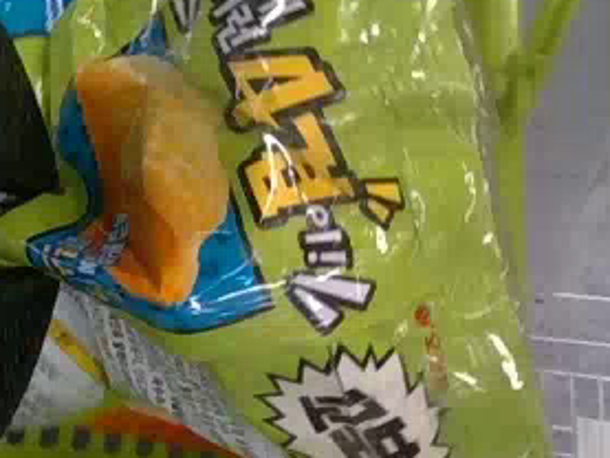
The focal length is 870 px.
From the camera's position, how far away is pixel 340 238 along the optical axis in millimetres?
150

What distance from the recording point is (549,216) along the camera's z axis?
1.324 metres

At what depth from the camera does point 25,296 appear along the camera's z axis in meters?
0.157

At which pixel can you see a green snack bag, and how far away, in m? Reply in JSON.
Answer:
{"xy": [397, 166], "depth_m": 0.154}

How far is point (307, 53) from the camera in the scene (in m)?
0.147

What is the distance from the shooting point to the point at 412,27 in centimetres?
15.3

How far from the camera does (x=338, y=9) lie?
0.148m
